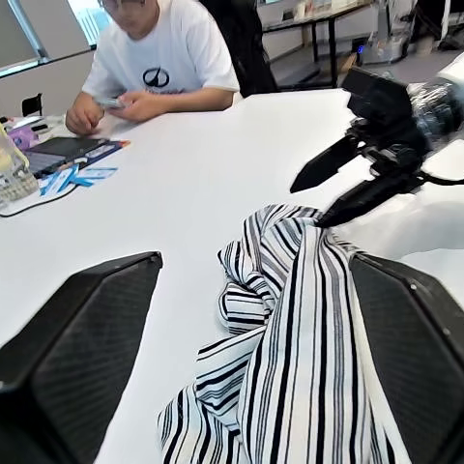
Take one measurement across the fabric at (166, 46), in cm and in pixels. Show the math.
Physical span: about 42.2 cm
Opposite edges: (97, 49), (225, 44)
Span in the image = sqrt((225 - 97)^2 + (49 - 44)^2) = 128 px
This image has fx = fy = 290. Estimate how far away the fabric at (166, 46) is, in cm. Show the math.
Distance from the camera = focal length * physical span / span in the image = 290 * 42.2 / 128 = 95.6 cm
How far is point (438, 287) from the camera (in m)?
0.07
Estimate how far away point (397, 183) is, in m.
0.25
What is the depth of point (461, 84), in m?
0.24
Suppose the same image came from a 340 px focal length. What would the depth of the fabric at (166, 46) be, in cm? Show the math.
Distance from the camera = focal length * physical span / span in the image = 340 * 42.2 / 128 = 112.1 cm
